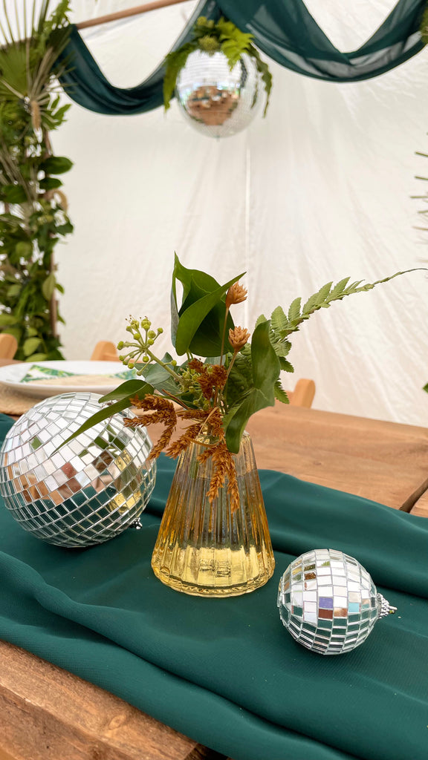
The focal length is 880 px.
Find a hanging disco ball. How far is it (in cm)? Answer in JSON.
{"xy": [218, 93], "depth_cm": 236.3}
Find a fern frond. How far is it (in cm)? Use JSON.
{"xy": [330, 298], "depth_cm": 70.5}
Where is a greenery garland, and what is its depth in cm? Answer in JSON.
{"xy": [211, 45], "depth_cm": 241.0}
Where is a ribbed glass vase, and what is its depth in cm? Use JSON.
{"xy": [214, 530], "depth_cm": 72.8}
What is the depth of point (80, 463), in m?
0.78
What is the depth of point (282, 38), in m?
2.35
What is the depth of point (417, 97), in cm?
277.7
